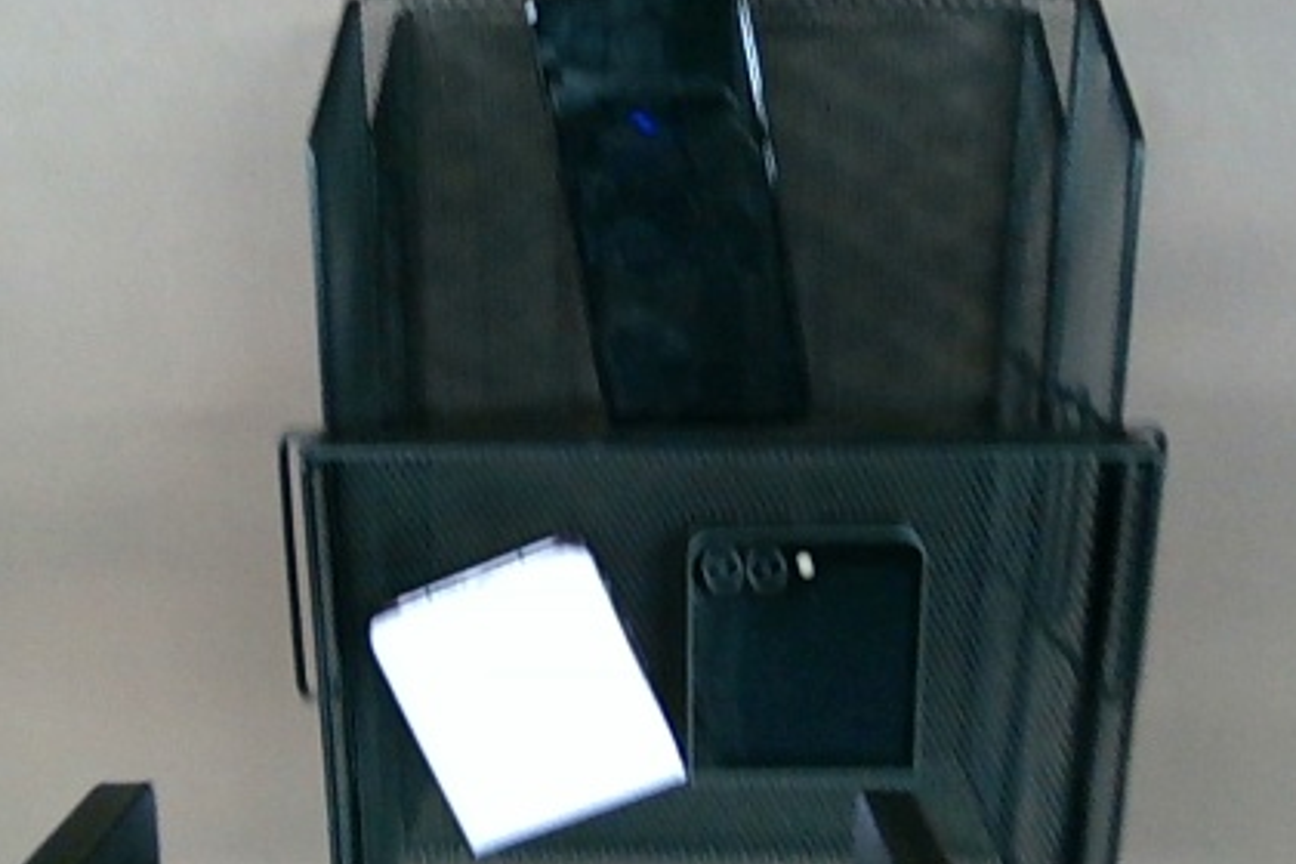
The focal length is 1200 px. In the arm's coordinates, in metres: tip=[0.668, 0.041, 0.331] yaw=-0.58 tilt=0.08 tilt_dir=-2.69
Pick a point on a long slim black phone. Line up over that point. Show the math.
Long slim black phone: at (646, 57)
Where the gripper would land: (582, 460)
Gap right in the image ≈ 0.020 m
Gap up in the image ≈ 0.122 m
Image right, in the arm's axes = (cos(yaw), sin(yaw)) = (cos(-0.58), sin(-0.58)) = (0.836, -0.548)
Image up, in the arm's axes = (-sin(yaw), cos(yaw)) = (0.548, 0.836)
Move = gap right × image right + gap up × image up = 0.020 × (0.836, -0.548) + 0.122 × (0.548, 0.836) = (0.084, 0.091) m
New position = tip + move = (0.668, 0.041) + (0.084, 0.091) = (0.752, 0.132) m
Distance to move = √(0.084² + 0.091²) = 0.124 m
Already lined up (within 0.02 m)? 0.124 ≥ 0.02, so no
